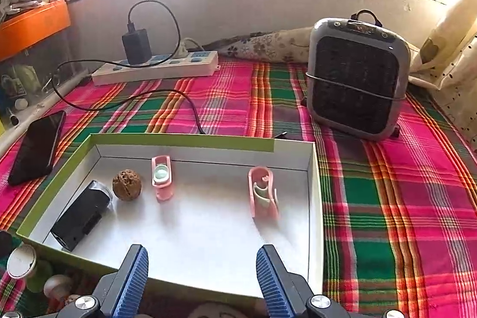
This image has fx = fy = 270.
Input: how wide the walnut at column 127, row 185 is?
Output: Approx. 29 mm.
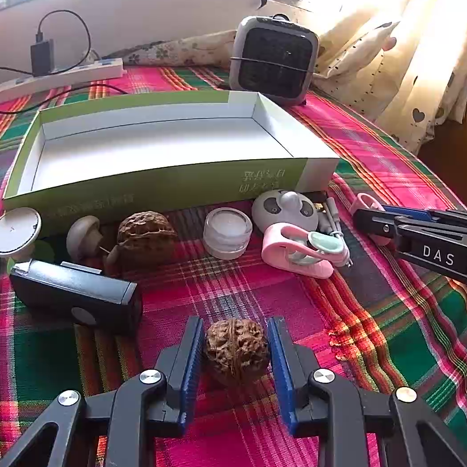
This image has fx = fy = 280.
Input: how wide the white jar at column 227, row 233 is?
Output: Approx. 26 mm.
